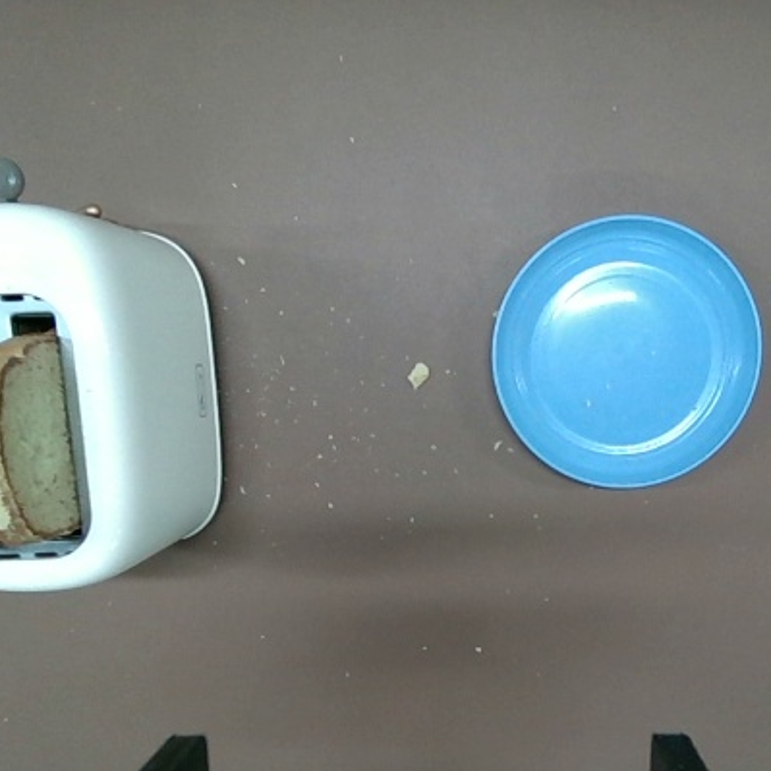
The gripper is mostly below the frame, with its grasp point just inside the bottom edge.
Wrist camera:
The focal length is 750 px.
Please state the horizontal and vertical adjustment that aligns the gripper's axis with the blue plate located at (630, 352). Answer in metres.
It's 0.123 m right and 0.113 m up in the gripper's frame.

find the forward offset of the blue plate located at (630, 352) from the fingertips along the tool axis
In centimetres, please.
Approximately 40.9 cm.

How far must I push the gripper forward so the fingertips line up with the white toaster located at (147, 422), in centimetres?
Close to 29.1 cm.

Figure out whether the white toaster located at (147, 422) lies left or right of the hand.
Should be left.

